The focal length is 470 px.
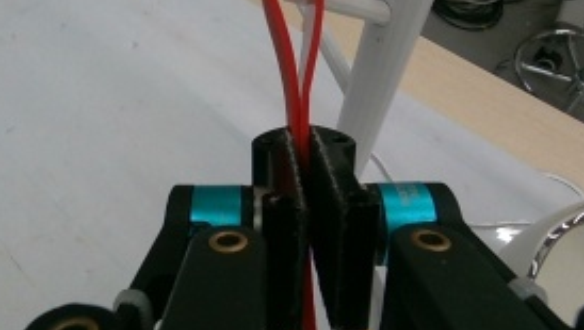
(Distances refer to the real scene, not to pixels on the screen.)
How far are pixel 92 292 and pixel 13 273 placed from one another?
0.142ft

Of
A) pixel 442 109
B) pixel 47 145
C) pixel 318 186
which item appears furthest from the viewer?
pixel 442 109

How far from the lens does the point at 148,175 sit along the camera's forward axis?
0.262 metres

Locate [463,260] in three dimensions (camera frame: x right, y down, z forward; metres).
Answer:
(0.024, 0.014, 0.069)

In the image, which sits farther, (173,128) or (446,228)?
(173,128)

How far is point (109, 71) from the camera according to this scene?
30.2 centimetres

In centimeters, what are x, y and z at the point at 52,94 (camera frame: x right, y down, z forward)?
(-15.7, -4.6, 28.8)

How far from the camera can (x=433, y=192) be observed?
0.088 meters

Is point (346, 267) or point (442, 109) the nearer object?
point (346, 267)

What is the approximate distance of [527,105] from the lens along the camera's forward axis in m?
0.333

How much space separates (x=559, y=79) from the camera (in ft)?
3.815

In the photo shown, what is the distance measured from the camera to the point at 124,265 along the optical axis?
23.4cm

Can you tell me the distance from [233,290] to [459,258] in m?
0.033

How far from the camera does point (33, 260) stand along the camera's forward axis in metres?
0.230

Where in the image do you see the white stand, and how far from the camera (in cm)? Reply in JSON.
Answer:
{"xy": [408, 13], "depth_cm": 15.1}

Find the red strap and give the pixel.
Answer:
[290, 24]

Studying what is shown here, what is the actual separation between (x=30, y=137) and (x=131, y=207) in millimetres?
84

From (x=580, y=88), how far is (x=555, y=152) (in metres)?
0.894

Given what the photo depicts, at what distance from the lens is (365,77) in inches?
7.07
